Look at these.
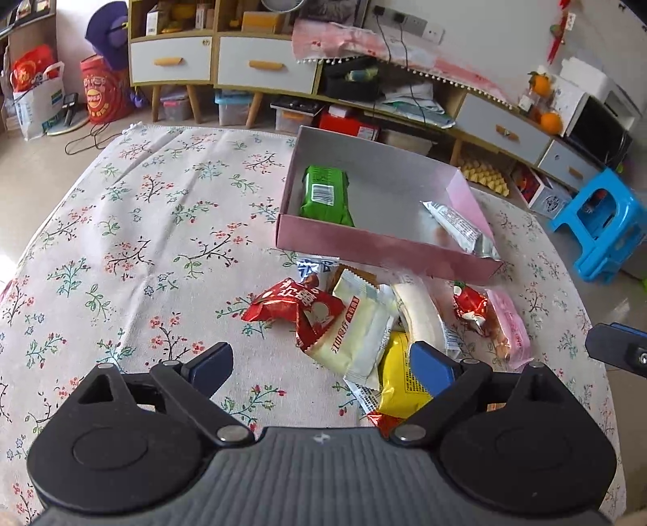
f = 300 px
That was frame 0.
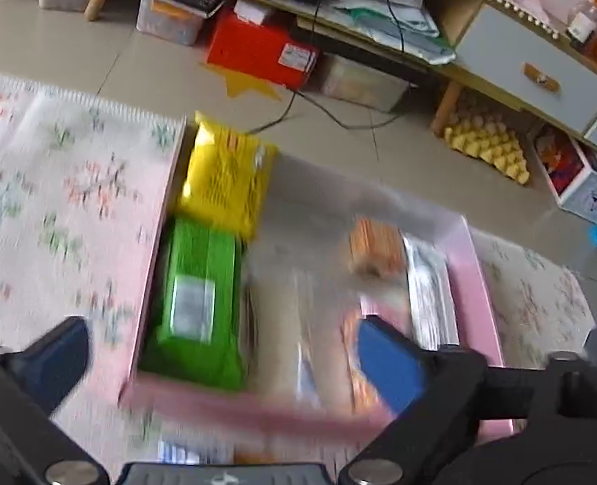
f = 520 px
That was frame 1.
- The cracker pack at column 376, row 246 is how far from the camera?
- about 38.2 centimetres
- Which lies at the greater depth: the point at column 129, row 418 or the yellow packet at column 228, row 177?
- the yellow packet at column 228, row 177
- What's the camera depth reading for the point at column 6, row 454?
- about 6.2 centimetres
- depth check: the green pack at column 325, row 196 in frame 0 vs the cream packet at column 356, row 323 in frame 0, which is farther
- the green pack
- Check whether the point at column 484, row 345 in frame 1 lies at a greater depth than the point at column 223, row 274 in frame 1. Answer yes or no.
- yes
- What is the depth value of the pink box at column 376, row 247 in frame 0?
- about 28.1 centimetres
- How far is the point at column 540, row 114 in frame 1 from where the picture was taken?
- about 116.0 centimetres
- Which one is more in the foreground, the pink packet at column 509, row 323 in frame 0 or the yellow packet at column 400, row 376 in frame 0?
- the yellow packet
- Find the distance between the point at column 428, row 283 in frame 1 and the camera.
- about 37.4 centimetres
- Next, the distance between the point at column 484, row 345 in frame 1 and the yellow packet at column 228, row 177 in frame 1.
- about 21.9 centimetres
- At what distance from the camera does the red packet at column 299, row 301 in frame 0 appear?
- about 20.9 centimetres
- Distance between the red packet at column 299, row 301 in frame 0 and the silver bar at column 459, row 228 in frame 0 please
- about 21.1 centimetres
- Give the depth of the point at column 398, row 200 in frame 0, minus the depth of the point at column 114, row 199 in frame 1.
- 5.8 centimetres
